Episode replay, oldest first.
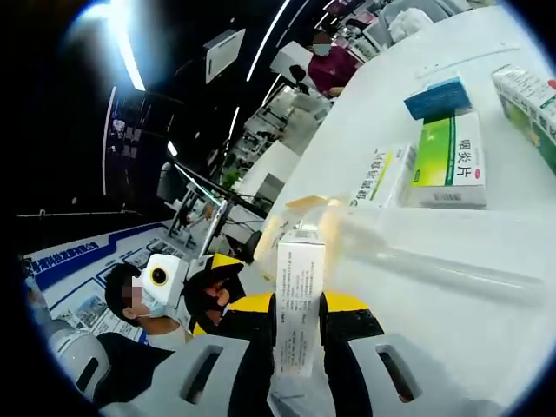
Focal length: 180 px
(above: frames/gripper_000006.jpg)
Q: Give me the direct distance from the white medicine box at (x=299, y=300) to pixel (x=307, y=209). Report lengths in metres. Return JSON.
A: {"result_m": 0.2}
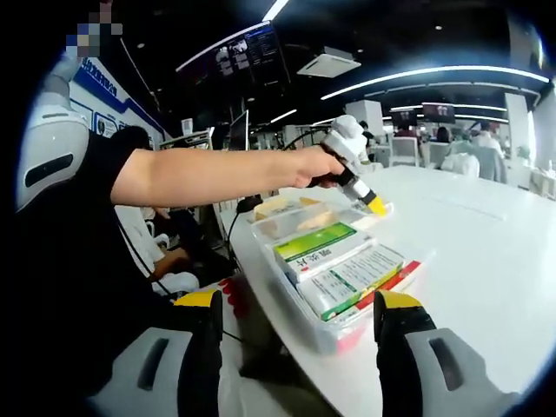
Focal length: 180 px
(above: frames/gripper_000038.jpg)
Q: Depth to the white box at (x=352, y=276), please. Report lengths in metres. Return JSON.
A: {"result_m": 0.2}
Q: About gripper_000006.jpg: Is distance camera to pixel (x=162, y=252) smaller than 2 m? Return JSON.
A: {"result": false}
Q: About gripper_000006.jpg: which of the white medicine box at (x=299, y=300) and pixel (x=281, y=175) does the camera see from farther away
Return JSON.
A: {"result": "pixel (x=281, y=175)"}
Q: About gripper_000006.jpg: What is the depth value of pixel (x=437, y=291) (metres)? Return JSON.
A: {"result_m": 0.1}
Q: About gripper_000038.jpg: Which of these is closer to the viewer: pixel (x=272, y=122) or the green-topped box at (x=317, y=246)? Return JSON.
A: {"result": "green-topped box at (x=317, y=246)"}
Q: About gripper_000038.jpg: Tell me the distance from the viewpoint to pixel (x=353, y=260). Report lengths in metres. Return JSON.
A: {"result_m": 0.2}
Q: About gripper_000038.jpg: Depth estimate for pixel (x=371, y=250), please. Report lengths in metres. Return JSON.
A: {"result_m": 0.2}
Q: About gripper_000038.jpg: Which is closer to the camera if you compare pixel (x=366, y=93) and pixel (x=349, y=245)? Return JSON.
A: {"result": "pixel (x=349, y=245)"}
